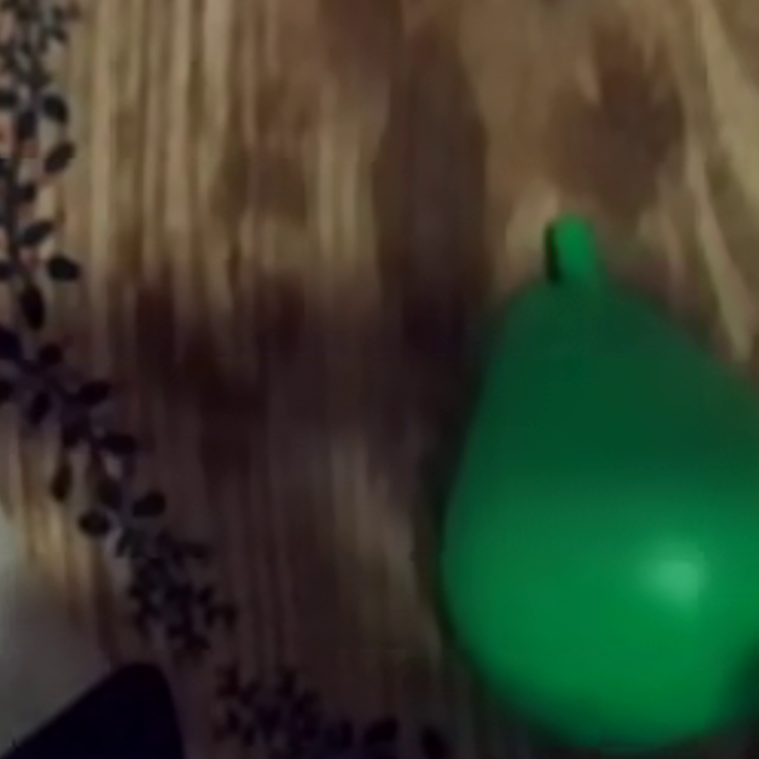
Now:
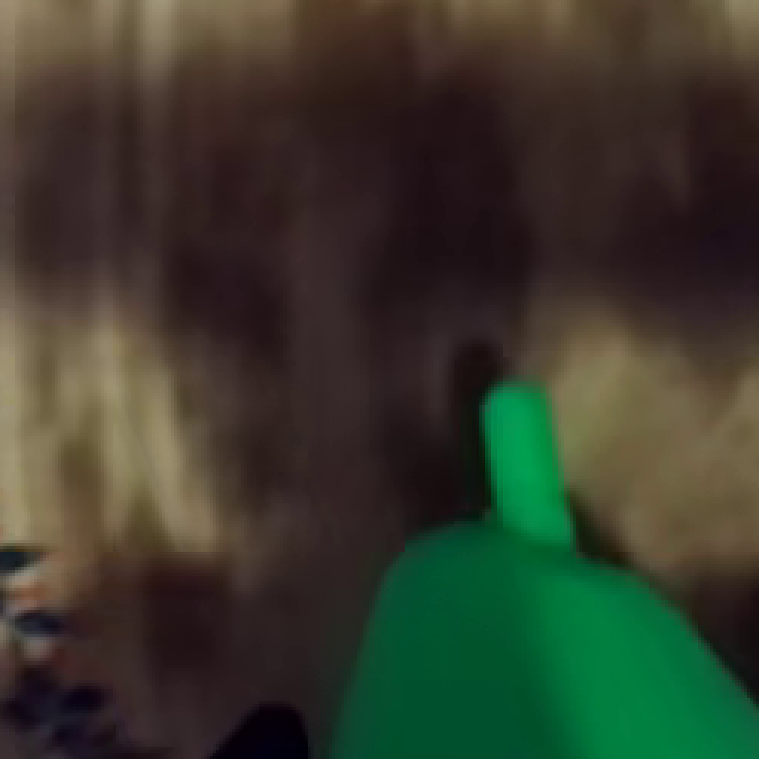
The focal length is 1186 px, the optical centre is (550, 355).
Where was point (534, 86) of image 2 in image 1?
[485, 27]
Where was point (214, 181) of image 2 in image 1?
[262, 101]
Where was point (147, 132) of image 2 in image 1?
[213, 69]
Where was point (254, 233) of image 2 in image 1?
[290, 136]
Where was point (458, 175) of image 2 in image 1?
[435, 89]
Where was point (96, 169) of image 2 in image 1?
[174, 96]
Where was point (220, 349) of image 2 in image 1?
[265, 219]
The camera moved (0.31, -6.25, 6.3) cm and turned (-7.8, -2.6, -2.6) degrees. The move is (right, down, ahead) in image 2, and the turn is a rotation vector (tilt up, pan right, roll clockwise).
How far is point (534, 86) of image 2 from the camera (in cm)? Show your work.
Match in image 1: (485, 27)
Lens distortion: too large to triangulate
Depth by eye ~ 16.7 cm
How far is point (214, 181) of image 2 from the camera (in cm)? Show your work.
Match in image 1: (262, 101)
Lens distortion: too large to triangulate
Depth by eye ~ 17.1 cm
